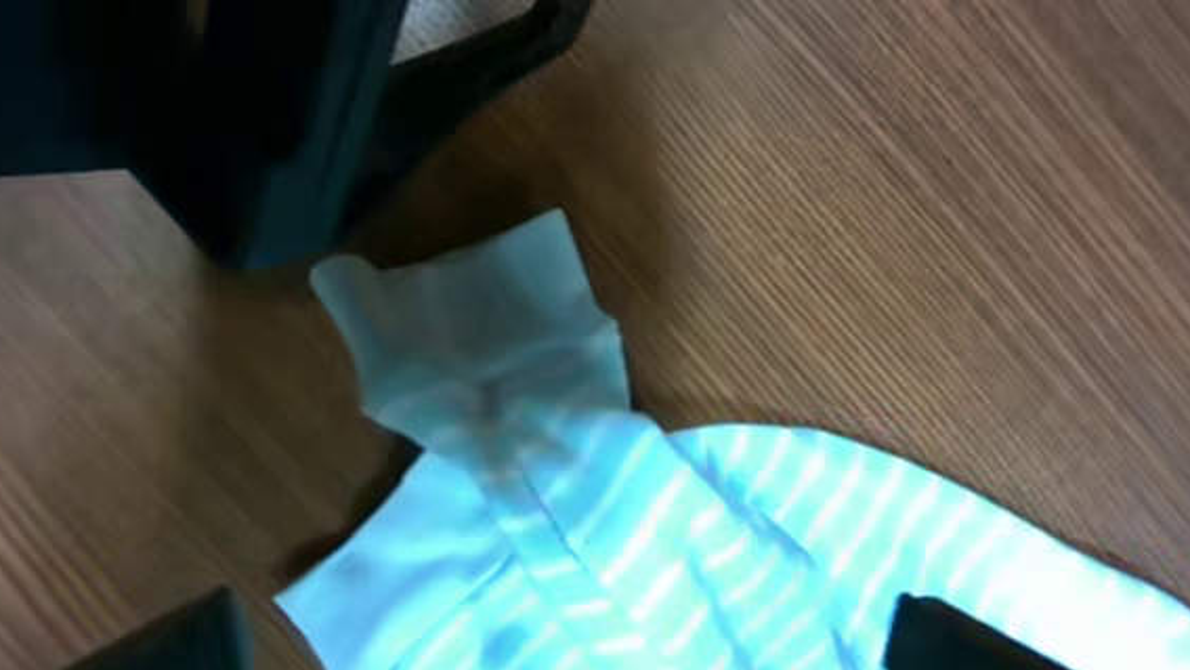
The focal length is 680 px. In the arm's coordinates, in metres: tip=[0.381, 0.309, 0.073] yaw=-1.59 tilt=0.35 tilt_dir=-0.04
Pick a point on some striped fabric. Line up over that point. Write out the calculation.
Striped fabric: at (615, 584)
Spot straight below the gripper: (581, 513)
Error right in the picture: about 0.007 m
Error up in the picture: about -0.018 m
Picture right, in the arm's axes = (cos(yaw), sin(yaw)) = (cos(-1.59), sin(-1.59)) = (-0.019, -1.000)
Picture up, in the arm's axes = (-sin(yaw), cos(yaw)) = (1.000, -0.019)
Move = error right * picture right + error up * picture up = 0.007 * (-0.019, -1.000) + (-0.018) * (1.000, -0.019) = (-0.018, -0.007) m
Goal = tip + move = (0.381, 0.309) + (-0.018, -0.007) = (0.363, 0.302) m
Length of the move = sqrt((-0.018)^2 + (-0.007)^2) = 0.019 m
Lined up already (within 0.02 m)? 0.019 < 0.02, so yes
